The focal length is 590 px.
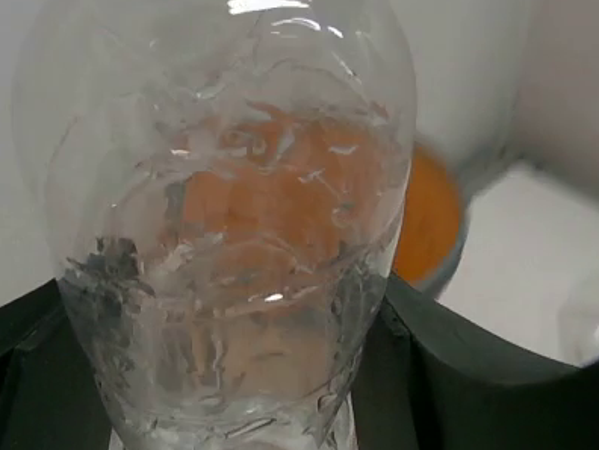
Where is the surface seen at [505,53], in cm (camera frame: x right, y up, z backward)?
(29.8, 24.9, -86.3)

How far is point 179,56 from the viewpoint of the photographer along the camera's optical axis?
235mm

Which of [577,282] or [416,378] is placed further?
[577,282]

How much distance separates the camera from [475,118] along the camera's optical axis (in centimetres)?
88.9

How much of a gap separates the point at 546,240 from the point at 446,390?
2.681 feet

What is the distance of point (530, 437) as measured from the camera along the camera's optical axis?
0.052 m

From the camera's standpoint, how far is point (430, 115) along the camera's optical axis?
797 millimetres

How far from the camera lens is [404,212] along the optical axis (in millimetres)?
540

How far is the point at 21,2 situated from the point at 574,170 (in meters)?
0.799

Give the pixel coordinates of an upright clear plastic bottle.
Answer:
(224, 185)

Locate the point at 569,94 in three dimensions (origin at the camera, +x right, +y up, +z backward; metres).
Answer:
(0.381, 0.185, -0.851)

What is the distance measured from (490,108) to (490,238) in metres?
0.214

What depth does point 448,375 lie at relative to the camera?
0.225 ft

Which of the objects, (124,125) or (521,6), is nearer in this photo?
(124,125)

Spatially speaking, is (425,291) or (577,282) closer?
(425,291)

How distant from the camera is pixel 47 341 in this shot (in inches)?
3.48

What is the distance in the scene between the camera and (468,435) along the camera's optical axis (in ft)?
0.200

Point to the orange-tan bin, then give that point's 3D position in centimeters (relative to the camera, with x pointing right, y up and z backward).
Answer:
[437,217], at (11.4, 0.7, -50.2)

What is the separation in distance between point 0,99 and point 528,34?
723mm
